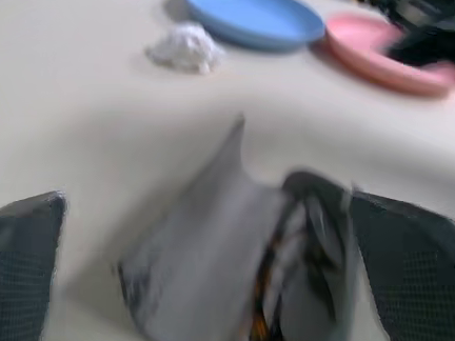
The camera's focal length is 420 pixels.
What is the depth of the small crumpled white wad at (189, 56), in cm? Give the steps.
True size: about 5.4 cm
Edges: (166, 34), (206, 73)
Size in the image = sqrt((206 - 166)^2 + (73 - 34)^2) = 56 px
Distance = focal length * true size / size in the image = 420 * 5.4 / 56 = 40.5 cm
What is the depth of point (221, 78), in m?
0.413
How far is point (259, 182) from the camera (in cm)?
29.8
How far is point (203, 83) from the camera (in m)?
0.398
